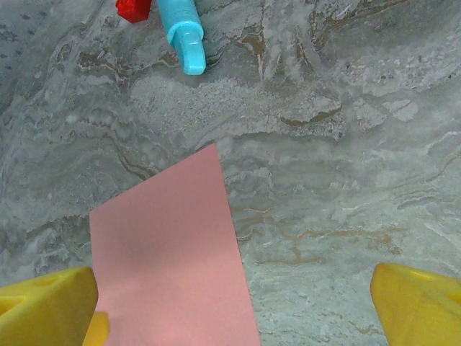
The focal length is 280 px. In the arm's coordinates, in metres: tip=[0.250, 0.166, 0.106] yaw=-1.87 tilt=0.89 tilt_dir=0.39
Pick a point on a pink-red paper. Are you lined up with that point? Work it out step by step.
Pink-red paper: pixel (170, 274)
Going straight down, the gripper lands at: (330, 256)
Gap right in the image ≈ -0.136 m
Gap up in the image ≈ -0.019 m
Image right, in the arm's axes = (cos(yaw), sin(yaw)) = (cos(-1.87), sin(-1.87)) = (-0.295, -0.956)
Image up, in the arm's axes = (-sin(yaw), cos(yaw)) = (0.956, -0.295)
Move = gap right × image right + gap up × image up = -0.136 × (-0.295, -0.956) + (-0.019) × (0.956, -0.295) = (0.022, 0.136) m
New position = tip + move = (0.250, 0.166) + (0.022, 0.136) = (0.272, 0.302) m
Length of the move = √(0.022² + 0.136²) = 0.138 m
Lined up (within 0.02 m)? 0.138 ≥ 0.02, so no
